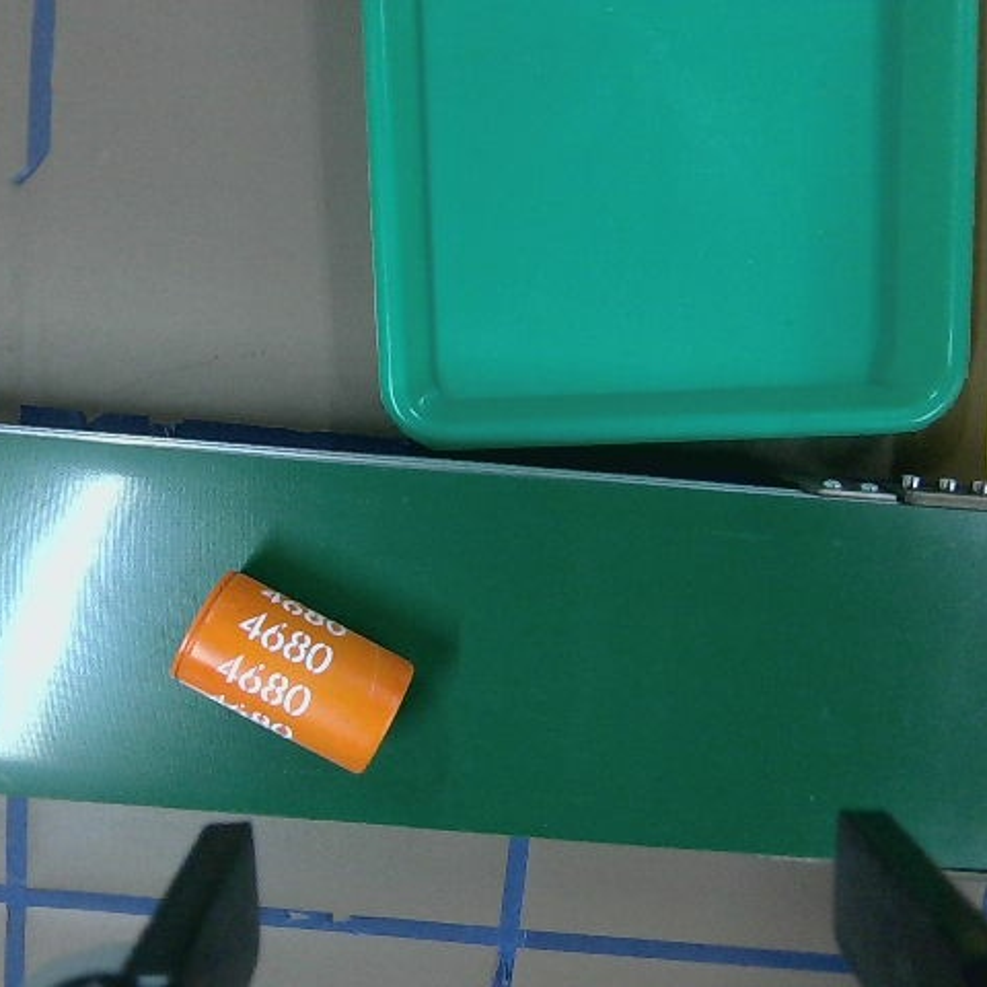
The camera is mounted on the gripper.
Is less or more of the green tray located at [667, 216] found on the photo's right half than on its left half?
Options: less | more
more
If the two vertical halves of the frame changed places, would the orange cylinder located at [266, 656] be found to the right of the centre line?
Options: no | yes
yes
